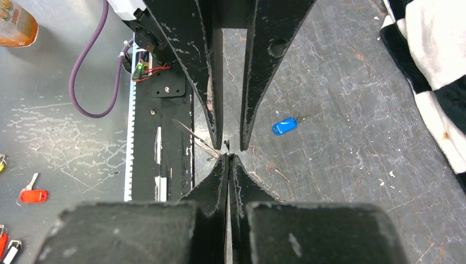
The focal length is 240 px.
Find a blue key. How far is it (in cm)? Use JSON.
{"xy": [285, 126], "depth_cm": 44.0}
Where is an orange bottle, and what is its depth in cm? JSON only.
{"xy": [18, 23], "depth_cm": 47.4}
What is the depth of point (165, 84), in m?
0.469
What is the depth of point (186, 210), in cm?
3.3
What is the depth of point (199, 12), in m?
0.086
